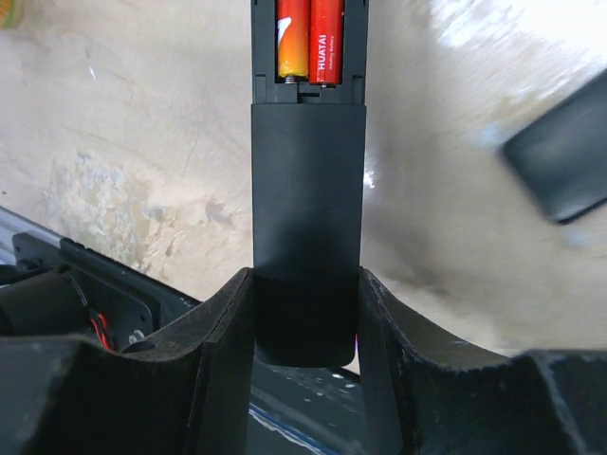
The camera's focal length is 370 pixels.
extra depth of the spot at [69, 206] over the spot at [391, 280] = 12.9 cm
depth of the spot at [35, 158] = 32.1 cm
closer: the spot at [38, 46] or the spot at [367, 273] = The spot at [367, 273]
